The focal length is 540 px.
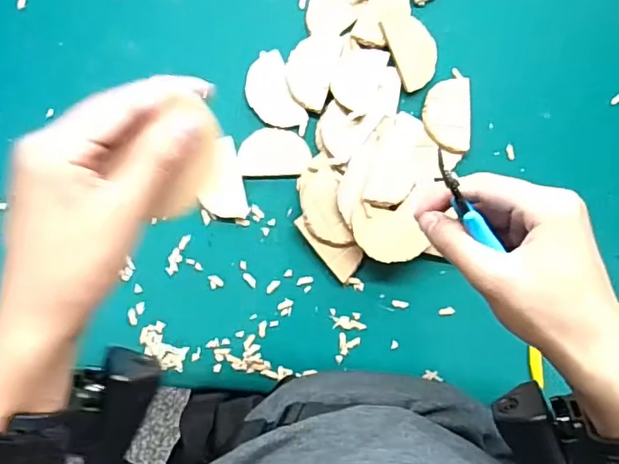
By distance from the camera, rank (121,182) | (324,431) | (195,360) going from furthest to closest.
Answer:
1. (195,360)
2. (324,431)
3. (121,182)

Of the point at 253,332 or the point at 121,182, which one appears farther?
the point at 253,332

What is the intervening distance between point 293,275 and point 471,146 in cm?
20.3

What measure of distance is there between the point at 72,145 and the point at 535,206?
0.215 m

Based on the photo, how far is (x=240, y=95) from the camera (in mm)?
491

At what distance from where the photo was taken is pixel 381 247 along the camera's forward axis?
18.04 inches

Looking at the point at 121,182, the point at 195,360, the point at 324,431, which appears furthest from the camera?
the point at 195,360

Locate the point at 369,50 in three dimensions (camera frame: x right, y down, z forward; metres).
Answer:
(0.056, -0.166, 0.491)

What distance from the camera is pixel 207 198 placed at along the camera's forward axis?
48.6 centimetres

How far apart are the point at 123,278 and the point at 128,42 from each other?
0.213 metres

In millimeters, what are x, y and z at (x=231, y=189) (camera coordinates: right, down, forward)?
(-70, -38, 487)

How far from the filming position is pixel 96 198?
0.237 m

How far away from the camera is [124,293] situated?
47.9cm

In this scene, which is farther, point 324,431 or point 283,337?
point 283,337

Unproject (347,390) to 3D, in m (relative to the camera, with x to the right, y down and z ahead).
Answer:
(0.027, 0.113, 0.381)

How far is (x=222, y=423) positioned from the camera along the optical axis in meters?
0.412

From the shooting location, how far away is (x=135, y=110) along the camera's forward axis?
0.247m

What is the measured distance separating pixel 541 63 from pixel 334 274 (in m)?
0.283

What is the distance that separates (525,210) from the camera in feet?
0.860

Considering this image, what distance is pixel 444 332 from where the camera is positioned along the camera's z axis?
478mm

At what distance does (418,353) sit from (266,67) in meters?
0.293

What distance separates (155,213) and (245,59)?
28.3 centimetres

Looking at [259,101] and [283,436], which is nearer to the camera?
[283,436]
